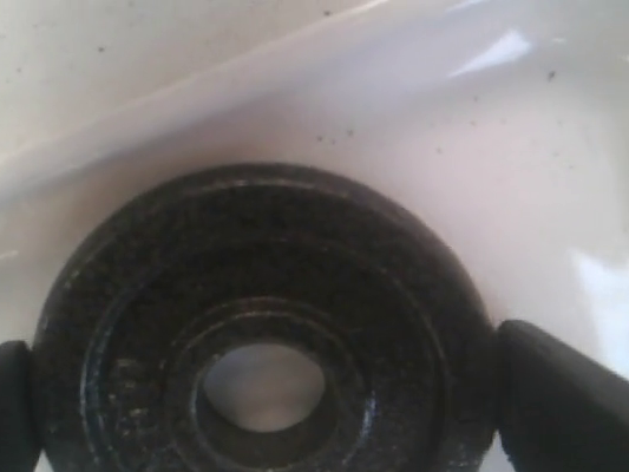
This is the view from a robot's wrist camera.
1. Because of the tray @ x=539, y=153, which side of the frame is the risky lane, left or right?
right
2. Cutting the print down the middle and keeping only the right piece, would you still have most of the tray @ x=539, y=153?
yes
